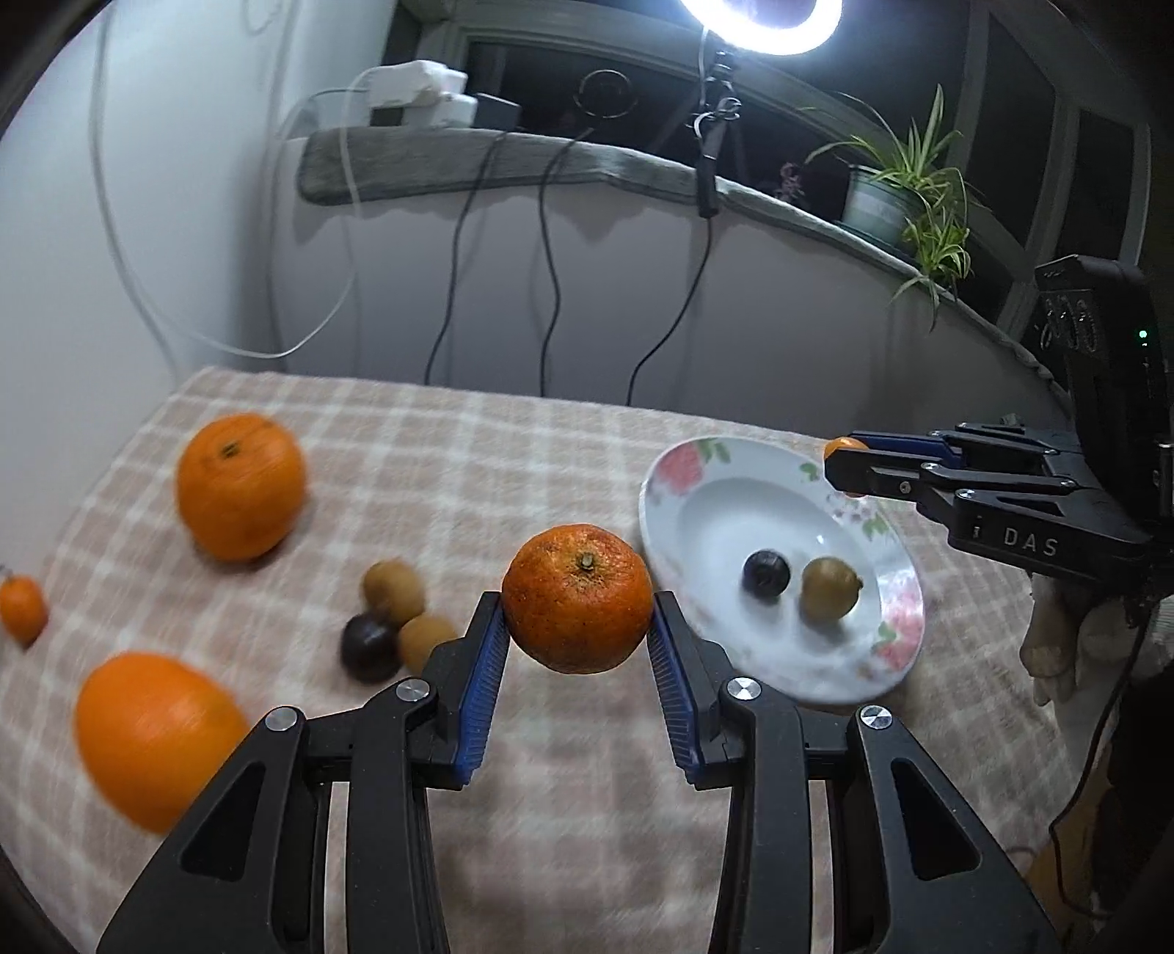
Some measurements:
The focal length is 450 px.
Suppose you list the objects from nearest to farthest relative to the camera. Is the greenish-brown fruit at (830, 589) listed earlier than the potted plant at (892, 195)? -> Yes
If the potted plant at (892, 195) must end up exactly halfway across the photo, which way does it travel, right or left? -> Left
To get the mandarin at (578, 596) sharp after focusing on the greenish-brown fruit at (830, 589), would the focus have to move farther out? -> No
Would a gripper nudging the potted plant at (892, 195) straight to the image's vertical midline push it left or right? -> Left
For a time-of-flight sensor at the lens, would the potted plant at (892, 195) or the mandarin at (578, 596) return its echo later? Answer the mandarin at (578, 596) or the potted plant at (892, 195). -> The potted plant
